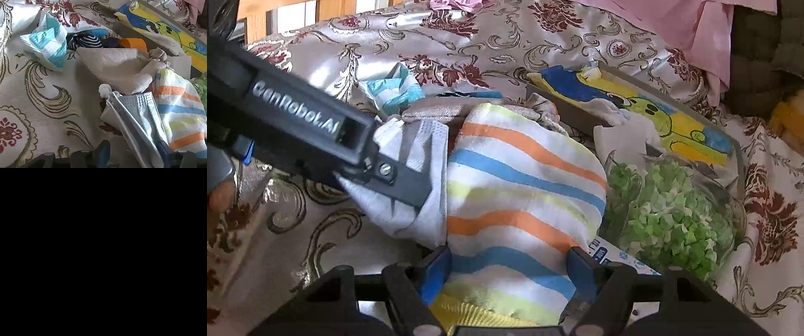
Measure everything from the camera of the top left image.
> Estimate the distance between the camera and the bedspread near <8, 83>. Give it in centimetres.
17.3
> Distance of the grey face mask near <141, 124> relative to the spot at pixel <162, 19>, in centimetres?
52.3
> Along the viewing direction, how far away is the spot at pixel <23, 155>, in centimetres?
11.1
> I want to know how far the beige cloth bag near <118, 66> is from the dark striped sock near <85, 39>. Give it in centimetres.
10.2
